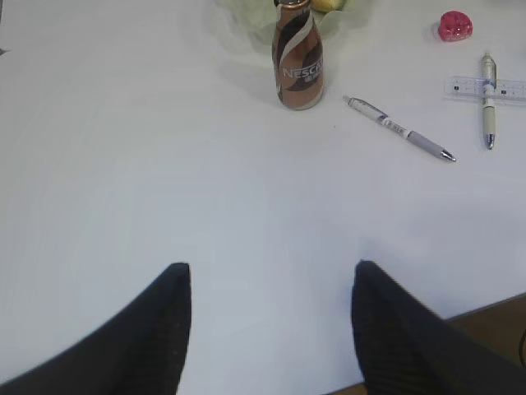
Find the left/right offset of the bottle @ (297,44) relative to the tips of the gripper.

It's 3.1 centimetres to the right.

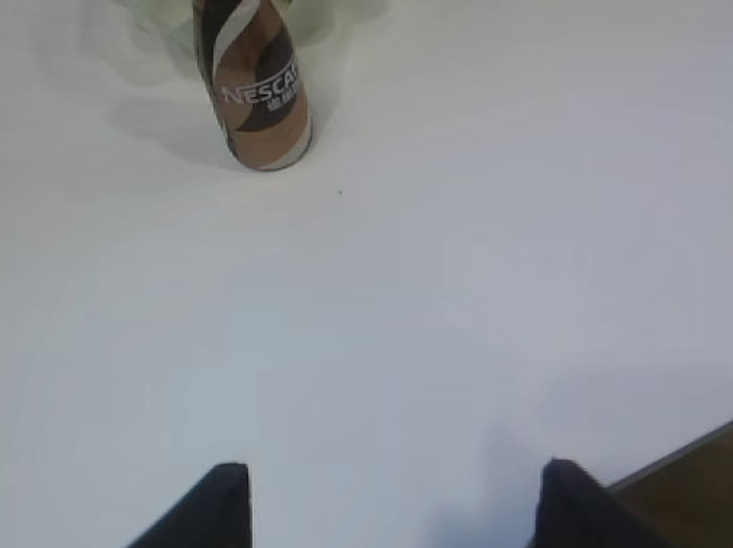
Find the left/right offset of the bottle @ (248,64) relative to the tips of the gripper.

It's 7.7 centimetres to the left.

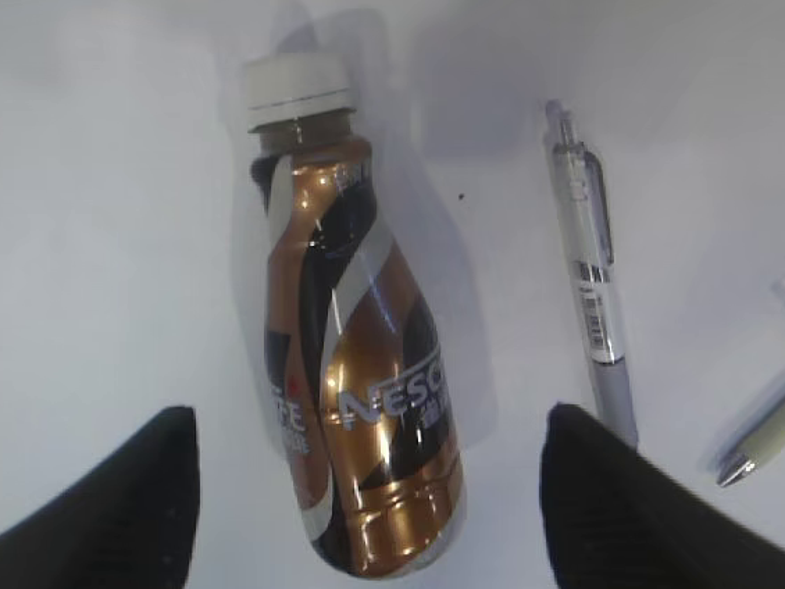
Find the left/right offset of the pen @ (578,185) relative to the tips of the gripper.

It's 7.3 centimetres to the right.

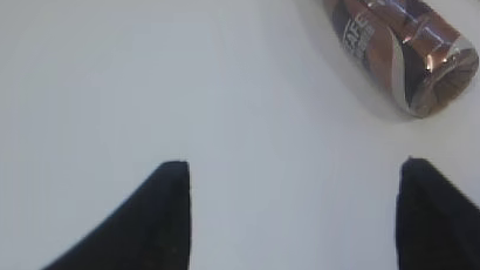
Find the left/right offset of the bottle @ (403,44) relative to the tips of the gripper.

It's 6.9 centimetres to the right.

